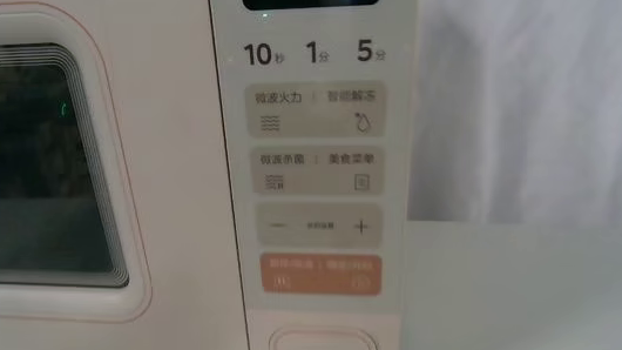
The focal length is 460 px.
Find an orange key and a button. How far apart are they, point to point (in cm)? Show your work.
Orange key: at (322, 275), depth: about 22.7 cm
Button: at (324, 348), depth: about 24.7 cm
Difference in the image plane: about 4.1 cm
Depth difference = 24.7 - 22.7 = 2.0 cm
Total distance = sqrt(difference in the image plane^2 + depth difference^2) = sqrt(4.1^2 + 2.0^2) = 4.6 cm
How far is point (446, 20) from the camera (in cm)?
47.5
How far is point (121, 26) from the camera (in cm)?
18.7
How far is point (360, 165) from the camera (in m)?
0.200
